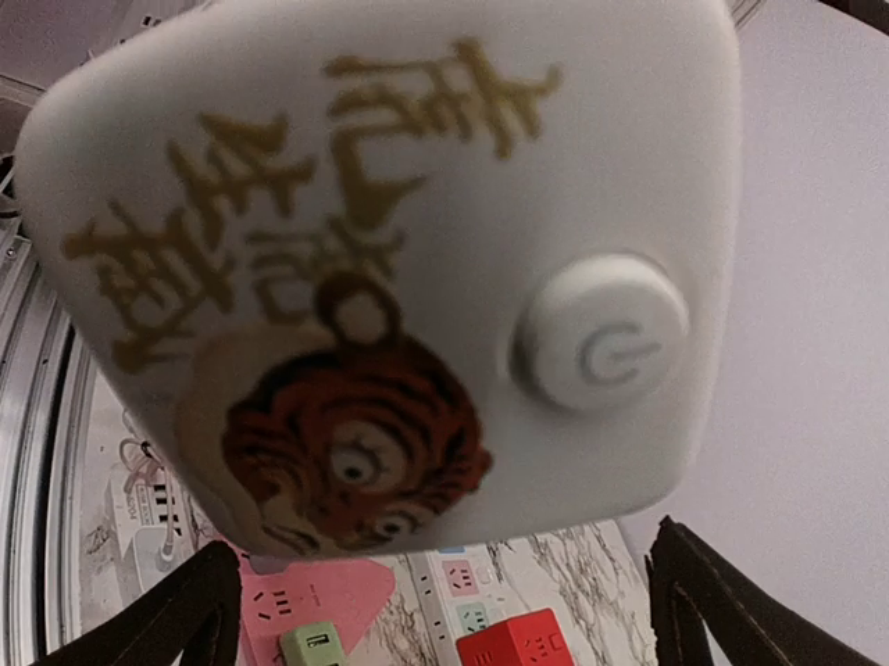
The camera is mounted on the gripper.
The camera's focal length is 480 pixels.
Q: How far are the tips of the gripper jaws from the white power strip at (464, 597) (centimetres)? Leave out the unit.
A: 32.6
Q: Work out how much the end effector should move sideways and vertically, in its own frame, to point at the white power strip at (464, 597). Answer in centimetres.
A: right: 2.6, down: 27.8
